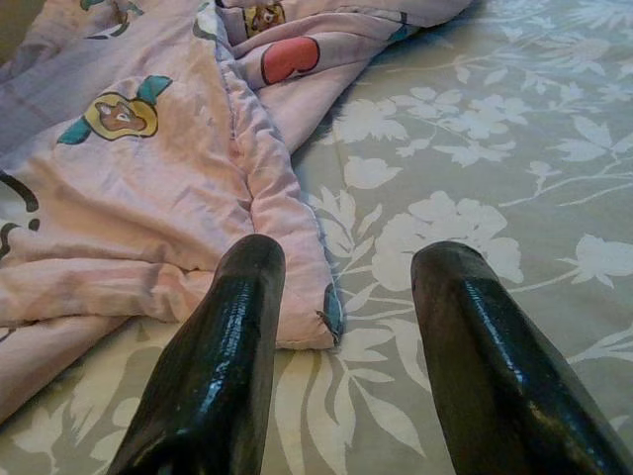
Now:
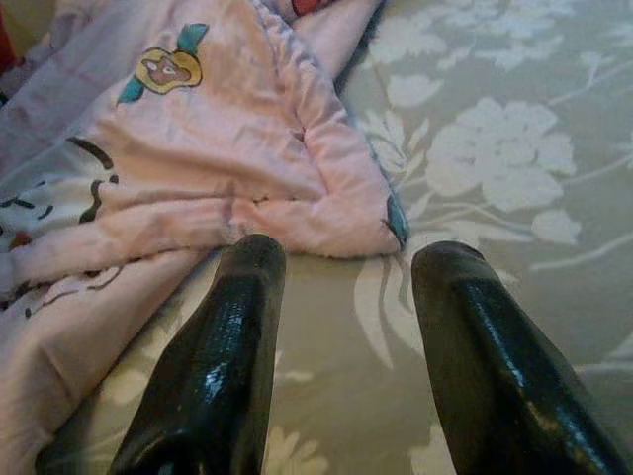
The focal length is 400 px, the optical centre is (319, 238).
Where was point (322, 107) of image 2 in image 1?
[275, 178]
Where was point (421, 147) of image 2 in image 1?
[371, 234]
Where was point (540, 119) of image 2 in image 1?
[490, 220]
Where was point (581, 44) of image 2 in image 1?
[532, 153]
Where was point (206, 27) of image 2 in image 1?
[169, 80]
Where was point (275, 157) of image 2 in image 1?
[215, 225]
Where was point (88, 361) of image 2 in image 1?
out of view
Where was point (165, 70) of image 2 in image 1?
[119, 116]
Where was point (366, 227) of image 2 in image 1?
[300, 316]
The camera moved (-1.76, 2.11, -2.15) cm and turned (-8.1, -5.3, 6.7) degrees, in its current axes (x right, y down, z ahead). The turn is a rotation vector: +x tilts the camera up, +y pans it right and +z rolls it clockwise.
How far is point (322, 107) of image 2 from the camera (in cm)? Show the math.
Same point in image 1: (275, 178)
Lens distortion: small
Without the rotation = (275, 178) rotated by (8.1, 5.3, -6.7) degrees = (301, 123)
Disparity in x = 301 − 322 = -21 px
Pixels from centre = 301 − 319 = -18 px
Depth = (focal length × move right − pixels from centre × move ahead) ÷ disparity = (400 × (-1.76) − (-18) × (-2.15)) ÷ (-21) = (-704 − 38.7) ÷ (-21) = -742.7 ÷ (-21) = 35.4 cm
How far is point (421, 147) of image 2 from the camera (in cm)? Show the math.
Same point in image 1: (371, 234)
Lens distortion: small
Without the rotation = (371, 234) rotated by (8.1, 5.3, -6.7) degrees = (406, 168)
Disparity in y = 168 − 147 = 21 px
Pixels from centre = 168 − 238 = -70 px
Depth = (focal length × move down − pixels from centre × move ahead) ÷ disparity = (400 × 2.11 − (-70) × (-2.15)) ÷ 21 = (844 − 150.5) ÷ 21 = 693.5 ÷ 21 = 33.0 cm
